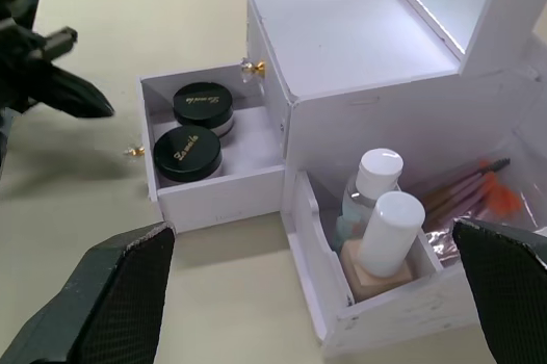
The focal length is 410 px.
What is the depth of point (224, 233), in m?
0.33
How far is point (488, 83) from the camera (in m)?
0.27
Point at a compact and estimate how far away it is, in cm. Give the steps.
Position in the image: (202, 103)
Edges: (174, 109), (232, 109)
Apparent size = 232 − 174 = 58 px
True size ≈ 5.0 cm
Depth = focal length × true size ÷ apparent size = 410 × 5.0 ÷ 58 = 35.3 cm
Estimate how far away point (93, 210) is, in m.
0.33
